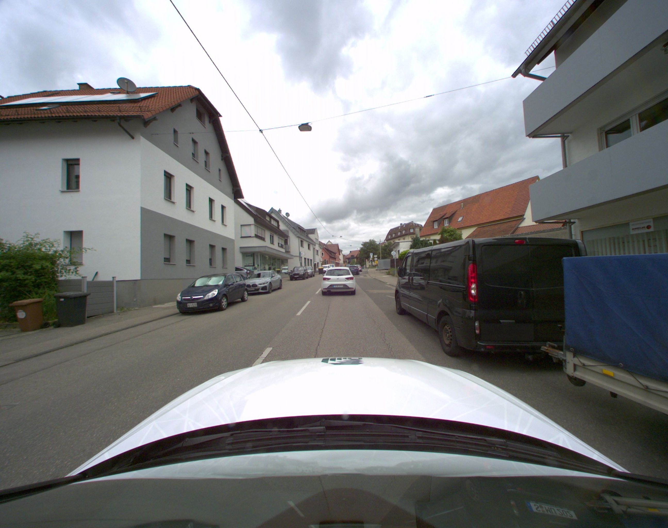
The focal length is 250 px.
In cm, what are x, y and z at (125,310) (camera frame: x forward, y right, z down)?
(1034, -883, 196)

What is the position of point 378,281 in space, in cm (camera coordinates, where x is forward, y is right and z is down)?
(2273, 366, 168)

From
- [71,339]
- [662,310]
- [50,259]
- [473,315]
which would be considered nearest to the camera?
[662,310]

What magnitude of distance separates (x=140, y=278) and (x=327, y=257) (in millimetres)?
67692

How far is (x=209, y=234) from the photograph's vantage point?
16952 mm

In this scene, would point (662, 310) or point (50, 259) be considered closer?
point (662, 310)

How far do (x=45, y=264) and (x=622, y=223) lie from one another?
17596mm

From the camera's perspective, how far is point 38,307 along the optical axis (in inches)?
298

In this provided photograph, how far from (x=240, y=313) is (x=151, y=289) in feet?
19.5

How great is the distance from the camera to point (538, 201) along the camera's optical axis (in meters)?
7.51

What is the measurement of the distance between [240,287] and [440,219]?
146 ft

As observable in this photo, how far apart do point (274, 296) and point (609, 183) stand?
12981 mm

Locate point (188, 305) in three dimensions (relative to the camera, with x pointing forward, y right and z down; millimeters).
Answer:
(8961, -5405, 1514)

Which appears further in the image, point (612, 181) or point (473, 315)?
point (612, 181)

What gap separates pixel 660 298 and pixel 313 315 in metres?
6.63

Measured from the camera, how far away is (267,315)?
7.85 meters

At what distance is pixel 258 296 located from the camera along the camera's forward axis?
14.3 m

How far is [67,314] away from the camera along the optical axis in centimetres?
773

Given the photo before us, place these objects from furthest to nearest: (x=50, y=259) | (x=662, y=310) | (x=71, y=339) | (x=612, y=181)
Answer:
1. (x=50, y=259)
2. (x=71, y=339)
3. (x=612, y=181)
4. (x=662, y=310)

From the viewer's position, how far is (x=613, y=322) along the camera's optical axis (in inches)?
82.2

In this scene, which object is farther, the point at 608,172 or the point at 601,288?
the point at 608,172

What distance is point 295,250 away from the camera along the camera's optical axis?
46.2m

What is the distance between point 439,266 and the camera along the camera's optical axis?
15.0ft
